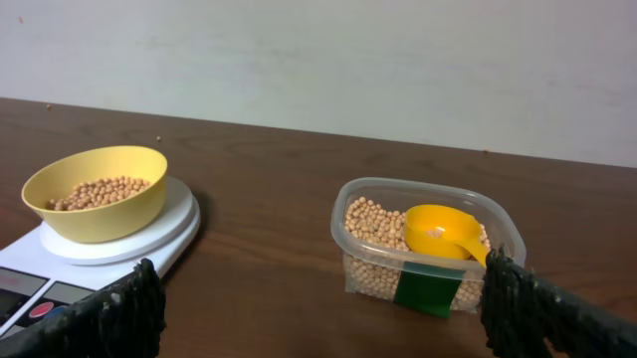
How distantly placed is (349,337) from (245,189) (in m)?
0.252

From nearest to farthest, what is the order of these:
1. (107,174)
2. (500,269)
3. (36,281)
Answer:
1. (500,269)
2. (36,281)
3. (107,174)

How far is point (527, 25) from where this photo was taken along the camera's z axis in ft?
1.588

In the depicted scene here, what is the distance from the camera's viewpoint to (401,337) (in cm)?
26.7

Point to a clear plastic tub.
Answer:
(399,184)

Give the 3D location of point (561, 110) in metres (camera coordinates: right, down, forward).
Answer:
(0.412, -0.111, 0.534)

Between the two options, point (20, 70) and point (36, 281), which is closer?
point (36, 281)

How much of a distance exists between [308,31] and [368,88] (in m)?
0.142

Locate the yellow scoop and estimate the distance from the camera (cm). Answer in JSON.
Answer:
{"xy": [444, 231], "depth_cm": 29.6}

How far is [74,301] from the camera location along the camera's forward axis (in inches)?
10.25

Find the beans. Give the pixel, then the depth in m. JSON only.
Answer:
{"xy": [373, 224], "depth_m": 0.322}

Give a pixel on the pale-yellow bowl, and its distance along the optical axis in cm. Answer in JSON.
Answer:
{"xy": [105, 216], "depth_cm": 26.7}

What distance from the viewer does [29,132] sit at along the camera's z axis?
1.937 feet

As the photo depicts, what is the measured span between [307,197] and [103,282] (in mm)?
245

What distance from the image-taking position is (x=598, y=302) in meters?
0.303

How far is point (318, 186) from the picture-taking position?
0.465 m

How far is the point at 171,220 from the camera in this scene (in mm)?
329

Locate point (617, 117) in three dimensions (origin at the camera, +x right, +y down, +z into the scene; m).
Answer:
(0.495, -0.098, 0.525)

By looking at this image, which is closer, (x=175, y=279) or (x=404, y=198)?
(x=175, y=279)

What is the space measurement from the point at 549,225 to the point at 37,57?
958 mm

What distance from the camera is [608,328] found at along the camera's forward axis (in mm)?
60
